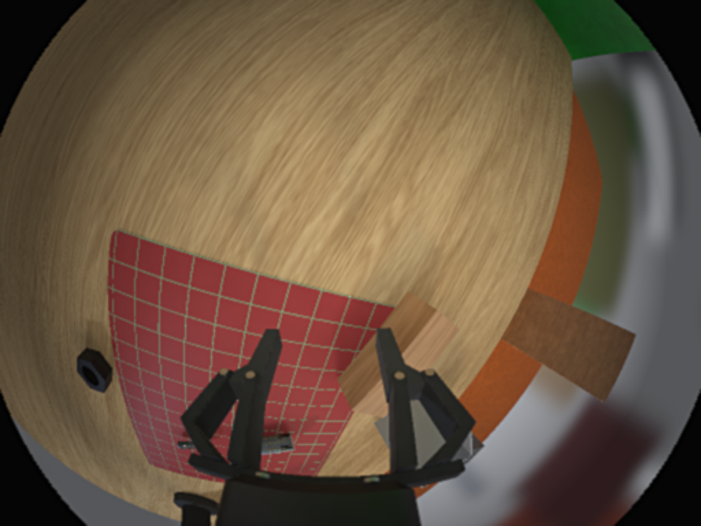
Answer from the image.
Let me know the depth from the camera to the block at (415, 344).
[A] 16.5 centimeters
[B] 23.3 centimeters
[A] 16.5 centimeters
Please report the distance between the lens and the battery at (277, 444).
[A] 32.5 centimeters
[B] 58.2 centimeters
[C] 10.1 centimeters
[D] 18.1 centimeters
[D] 18.1 centimeters
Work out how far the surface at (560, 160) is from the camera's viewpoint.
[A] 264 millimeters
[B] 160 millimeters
[A] 264 millimeters
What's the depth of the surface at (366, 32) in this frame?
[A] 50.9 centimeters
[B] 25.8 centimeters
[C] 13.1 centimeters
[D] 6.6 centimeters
[C] 13.1 centimeters
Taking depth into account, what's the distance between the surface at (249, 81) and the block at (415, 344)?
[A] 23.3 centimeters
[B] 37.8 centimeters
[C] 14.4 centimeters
[A] 23.3 centimeters
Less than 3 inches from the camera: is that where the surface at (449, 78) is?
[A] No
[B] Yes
[A] No
